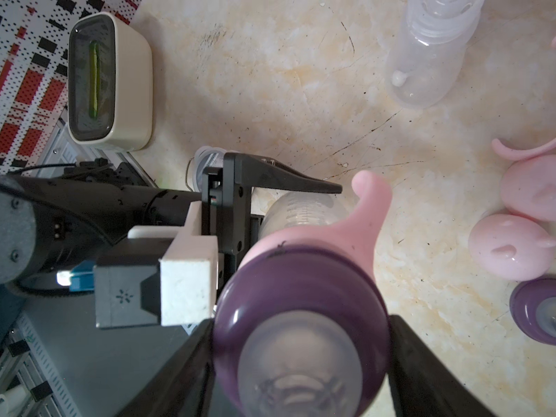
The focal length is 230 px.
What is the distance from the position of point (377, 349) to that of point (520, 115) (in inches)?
13.17

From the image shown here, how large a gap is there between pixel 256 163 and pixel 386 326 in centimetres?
12.7

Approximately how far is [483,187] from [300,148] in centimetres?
23.9

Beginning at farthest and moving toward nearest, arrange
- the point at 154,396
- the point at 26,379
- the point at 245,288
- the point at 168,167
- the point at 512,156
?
the point at 26,379, the point at 168,167, the point at 512,156, the point at 245,288, the point at 154,396

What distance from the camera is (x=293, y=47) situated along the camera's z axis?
1.148 feet

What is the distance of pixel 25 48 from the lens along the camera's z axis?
0.454 m

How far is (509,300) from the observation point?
0.825ft

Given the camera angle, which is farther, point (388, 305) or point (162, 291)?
point (388, 305)

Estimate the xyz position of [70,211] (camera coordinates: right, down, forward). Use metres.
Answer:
(-0.119, 0.002, 0.146)

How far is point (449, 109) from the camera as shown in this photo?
273 mm

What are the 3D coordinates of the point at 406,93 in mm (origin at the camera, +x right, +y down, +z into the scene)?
(162, -135, 279)

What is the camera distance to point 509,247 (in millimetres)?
215

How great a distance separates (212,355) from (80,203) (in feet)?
0.407

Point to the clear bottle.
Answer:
(302, 209)

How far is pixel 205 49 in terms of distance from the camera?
410 mm

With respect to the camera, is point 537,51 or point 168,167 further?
point 168,167

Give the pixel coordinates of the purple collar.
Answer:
(299,278)

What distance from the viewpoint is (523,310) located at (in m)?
0.234

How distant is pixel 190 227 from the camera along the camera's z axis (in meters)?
0.142
